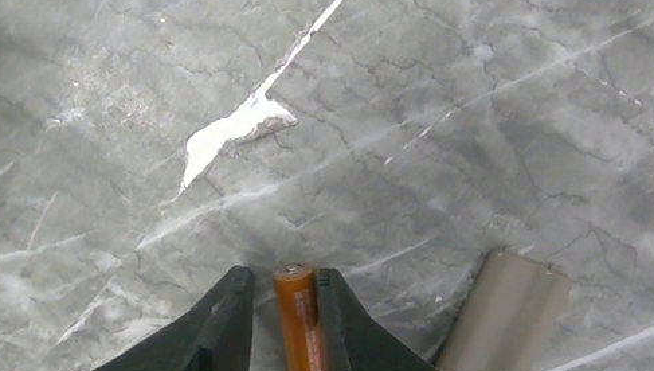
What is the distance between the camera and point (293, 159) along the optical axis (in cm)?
14.3

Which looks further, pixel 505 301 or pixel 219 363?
pixel 505 301

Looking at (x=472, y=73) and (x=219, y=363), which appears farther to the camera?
(x=472, y=73)

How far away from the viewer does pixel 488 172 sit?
5.70 inches

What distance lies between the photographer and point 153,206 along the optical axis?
0.478 ft

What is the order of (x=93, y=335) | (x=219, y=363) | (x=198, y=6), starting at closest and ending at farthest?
(x=219, y=363)
(x=198, y=6)
(x=93, y=335)

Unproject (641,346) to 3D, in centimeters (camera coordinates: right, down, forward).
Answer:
(8.5, 4.4, 16.0)

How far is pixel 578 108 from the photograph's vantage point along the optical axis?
14.1 centimetres

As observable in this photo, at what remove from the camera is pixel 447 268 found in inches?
5.98

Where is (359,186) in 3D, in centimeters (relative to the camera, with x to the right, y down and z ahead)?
(0.8, 0.0, 14.5)

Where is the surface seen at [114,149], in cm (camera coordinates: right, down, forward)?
(-5.2, -0.9, 14.1)

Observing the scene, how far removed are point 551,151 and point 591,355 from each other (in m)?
0.060

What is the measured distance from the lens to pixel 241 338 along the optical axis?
0.390 feet

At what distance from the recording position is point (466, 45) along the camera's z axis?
0.136m

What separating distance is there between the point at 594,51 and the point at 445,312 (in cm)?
7.4

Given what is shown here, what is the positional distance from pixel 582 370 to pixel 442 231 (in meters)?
0.058

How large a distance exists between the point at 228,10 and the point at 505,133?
0.071m

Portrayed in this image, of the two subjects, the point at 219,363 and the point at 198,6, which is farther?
the point at 198,6

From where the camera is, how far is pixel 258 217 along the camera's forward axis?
0.482 feet

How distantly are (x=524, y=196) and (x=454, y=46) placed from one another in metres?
0.041

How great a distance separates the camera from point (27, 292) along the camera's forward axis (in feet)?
0.498

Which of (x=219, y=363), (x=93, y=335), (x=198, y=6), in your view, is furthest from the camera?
(x=93, y=335)

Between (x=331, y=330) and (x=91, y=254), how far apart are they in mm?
81
